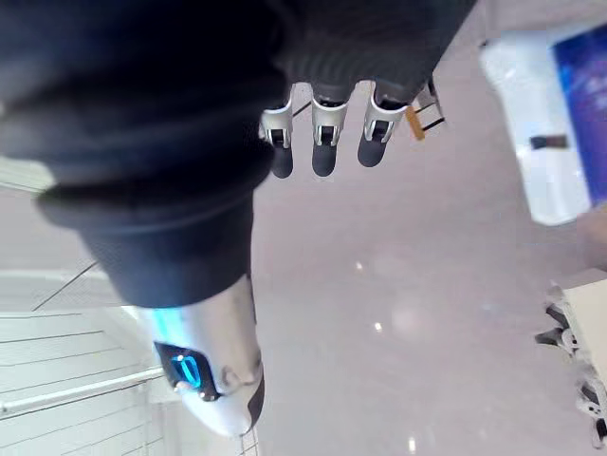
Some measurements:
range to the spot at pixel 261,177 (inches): 3.8
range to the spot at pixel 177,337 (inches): 6.4
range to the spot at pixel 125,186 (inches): 3.5
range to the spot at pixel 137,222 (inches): 3.7
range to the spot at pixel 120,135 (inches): 2.8
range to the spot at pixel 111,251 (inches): 4.2
